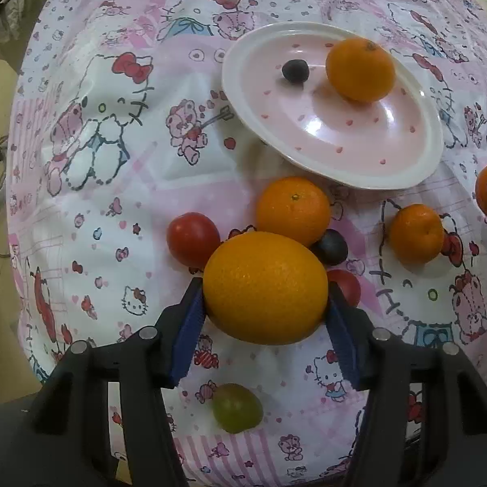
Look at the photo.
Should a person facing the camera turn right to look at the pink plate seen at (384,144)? no
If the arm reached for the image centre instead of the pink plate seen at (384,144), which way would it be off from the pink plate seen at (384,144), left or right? left
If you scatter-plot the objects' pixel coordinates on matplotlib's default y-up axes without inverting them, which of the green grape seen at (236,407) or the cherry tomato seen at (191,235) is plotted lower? the cherry tomato
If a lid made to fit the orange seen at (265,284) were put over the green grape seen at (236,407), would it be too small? no
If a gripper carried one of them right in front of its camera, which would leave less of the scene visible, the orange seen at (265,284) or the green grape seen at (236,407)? the orange
